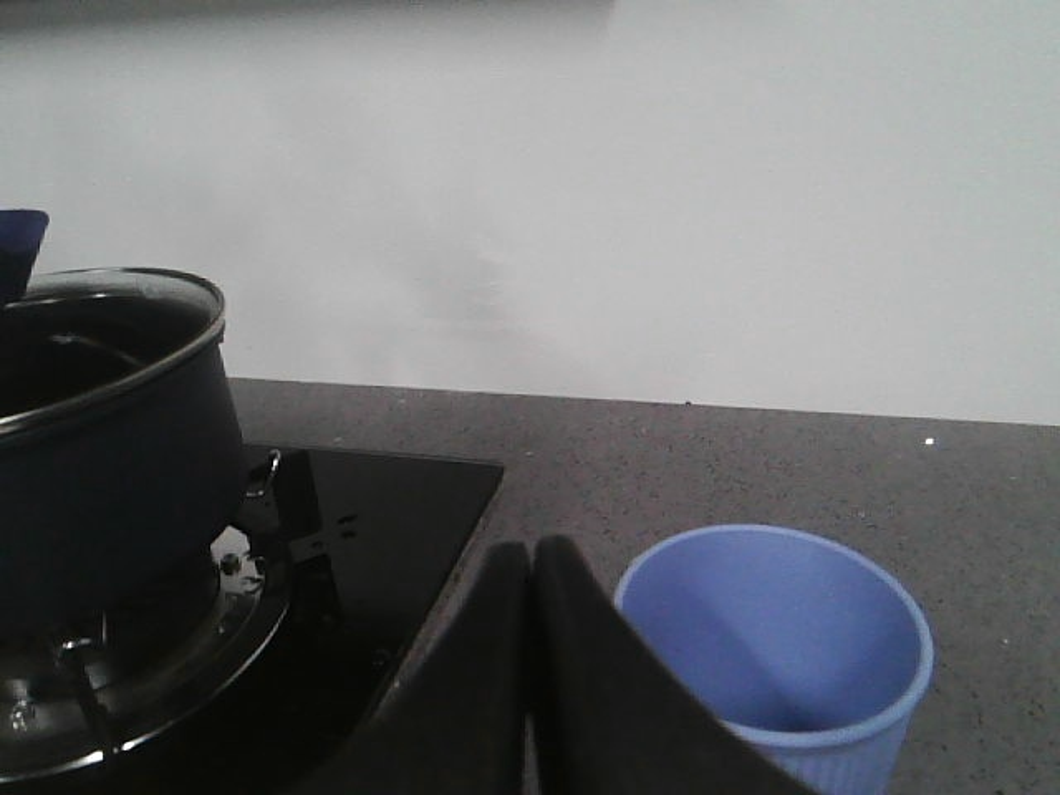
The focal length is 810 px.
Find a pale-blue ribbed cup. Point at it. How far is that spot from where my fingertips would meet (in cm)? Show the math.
Where the fingertips would meet: pixel (541, 600), depth ≈ 11.7 cm
Pale-blue ribbed cup: pixel (779, 655), depth ≈ 26.1 cm
Forward = object depth - fingertip depth = 26.1 - 11.7 = 14.4 cm
Right of the fingertips ≈ 7.7 cm
Down from the fingertips ≈ 5.6 cm
Total distance = √(forward² + right² + down²) = √(14.4² + 7.7² + 5.6²) = 17.3 cm
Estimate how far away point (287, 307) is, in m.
0.60
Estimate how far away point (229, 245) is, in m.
0.59
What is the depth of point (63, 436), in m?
0.27
